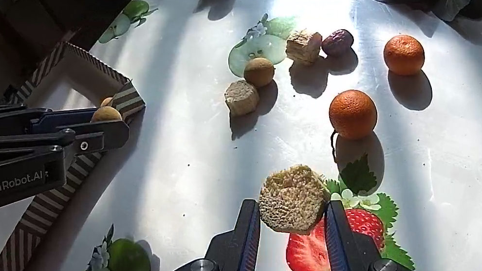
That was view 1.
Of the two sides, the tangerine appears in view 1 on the right.
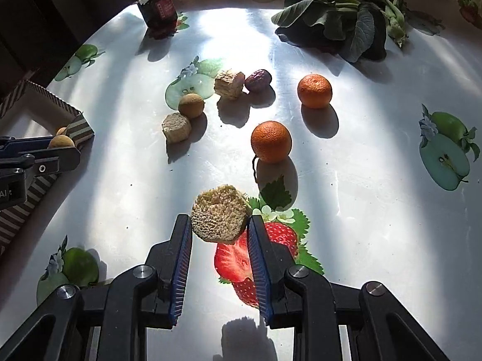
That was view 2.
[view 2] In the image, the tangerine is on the right.
